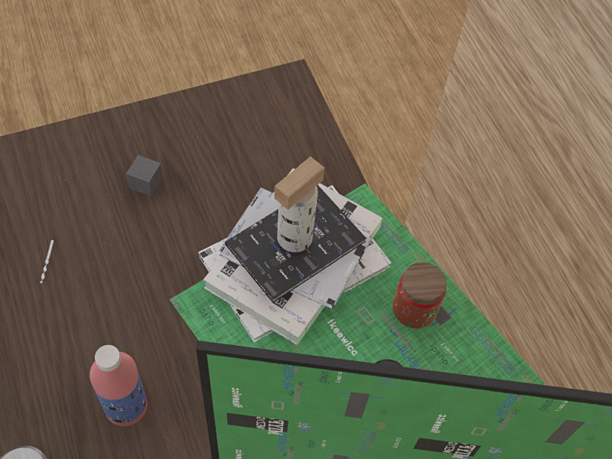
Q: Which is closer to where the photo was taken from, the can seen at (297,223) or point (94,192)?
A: can seen at (297,223)
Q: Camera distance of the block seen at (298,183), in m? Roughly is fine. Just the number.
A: 1.1
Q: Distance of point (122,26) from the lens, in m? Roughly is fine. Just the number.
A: 2.6
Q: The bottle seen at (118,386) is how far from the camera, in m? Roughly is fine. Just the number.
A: 1.1
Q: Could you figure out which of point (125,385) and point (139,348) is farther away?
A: point (139,348)
